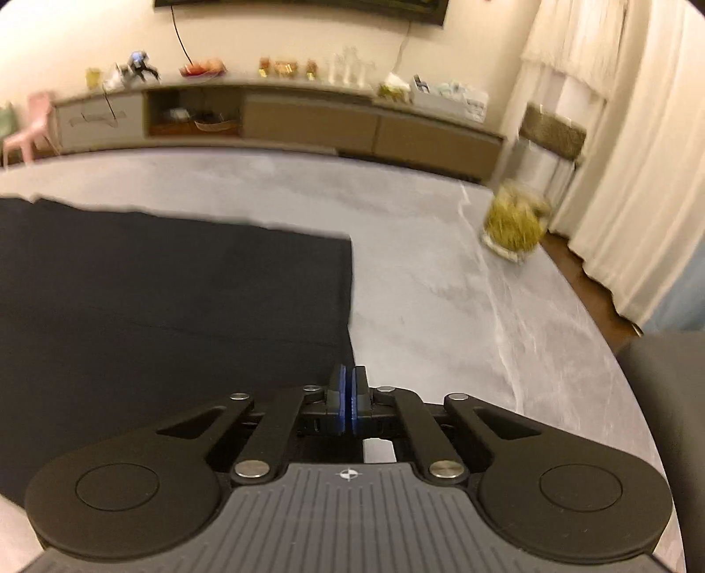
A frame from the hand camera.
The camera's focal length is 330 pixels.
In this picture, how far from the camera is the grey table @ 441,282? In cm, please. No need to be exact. Its depth is about 27 cm.
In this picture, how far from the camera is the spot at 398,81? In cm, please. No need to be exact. Its depth is about 142 cm.
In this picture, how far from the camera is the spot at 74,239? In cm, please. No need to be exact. Its depth is about 22 cm.
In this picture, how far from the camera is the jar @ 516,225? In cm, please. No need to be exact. Its depth is about 29 cm.
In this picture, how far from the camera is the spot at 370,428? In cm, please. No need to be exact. Its depth is about 9 cm.
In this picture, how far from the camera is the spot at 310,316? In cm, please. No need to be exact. Its depth is about 21 cm.
